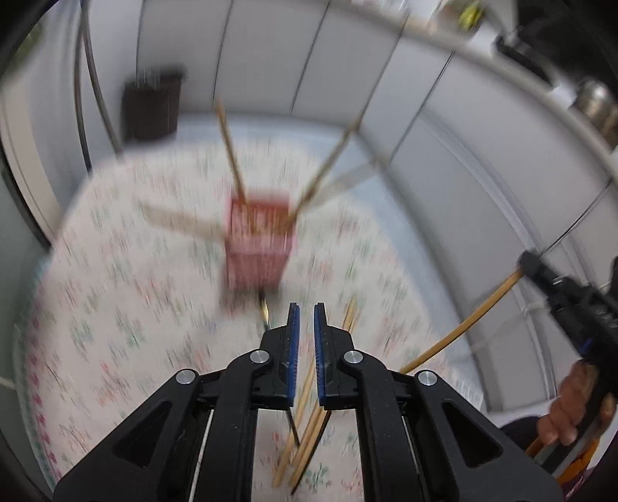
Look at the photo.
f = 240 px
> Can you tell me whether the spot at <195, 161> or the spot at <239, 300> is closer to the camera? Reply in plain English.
Of the spot at <239, 300> and the spot at <195, 161>, the one nearer the lens is the spot at <239, 300>.
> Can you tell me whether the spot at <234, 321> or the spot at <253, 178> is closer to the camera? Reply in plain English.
Of the spot at <253, 178> and the spot at <234, 321>, the one nearer the lens is the spot at <234, 321>.
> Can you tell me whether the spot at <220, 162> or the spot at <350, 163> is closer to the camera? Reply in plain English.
Of the spot at <350, 163> and the spot at <220, 162>, the one nearer the lens is the spot at <220, 162>.
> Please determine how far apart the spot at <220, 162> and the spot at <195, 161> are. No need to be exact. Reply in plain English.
Measured in 3D, the distance from the spot at <220, 162> to the spot at <195, 161> is 50 millimeters.
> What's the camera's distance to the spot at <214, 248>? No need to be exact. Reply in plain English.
The spot at <214, 248> sits 321 millimeters from the camera.
